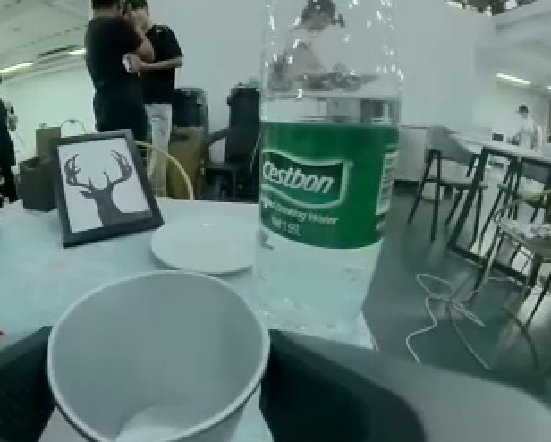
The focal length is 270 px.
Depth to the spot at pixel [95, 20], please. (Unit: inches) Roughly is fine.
Maybe 36 inches.
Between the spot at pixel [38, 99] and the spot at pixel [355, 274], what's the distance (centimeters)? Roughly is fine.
It comes to 529 centimeters.
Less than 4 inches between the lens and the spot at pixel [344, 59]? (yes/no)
no
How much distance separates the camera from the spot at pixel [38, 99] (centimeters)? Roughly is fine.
308 centimeters, roughly.
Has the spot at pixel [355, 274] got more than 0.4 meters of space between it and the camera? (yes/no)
no
